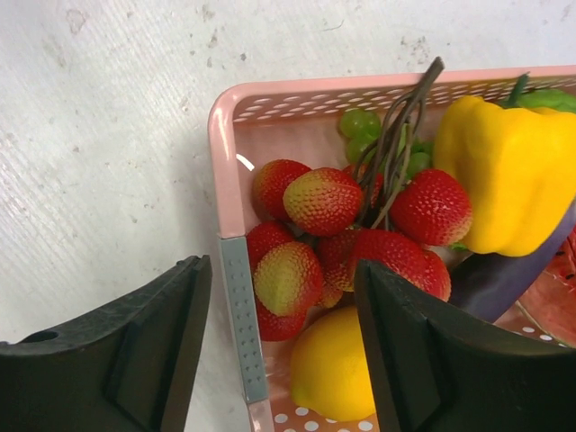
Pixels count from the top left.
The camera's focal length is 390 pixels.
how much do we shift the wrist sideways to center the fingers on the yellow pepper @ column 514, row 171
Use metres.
right: 0.118 metres
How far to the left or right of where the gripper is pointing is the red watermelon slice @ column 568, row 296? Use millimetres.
right: 208 millimetres
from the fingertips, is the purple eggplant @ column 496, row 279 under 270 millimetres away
yes
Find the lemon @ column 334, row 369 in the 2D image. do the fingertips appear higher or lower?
higher
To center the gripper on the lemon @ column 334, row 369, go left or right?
right
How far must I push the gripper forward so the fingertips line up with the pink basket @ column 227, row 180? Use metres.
around 0.037 metres
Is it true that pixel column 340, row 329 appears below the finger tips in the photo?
yes
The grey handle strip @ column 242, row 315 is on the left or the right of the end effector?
left
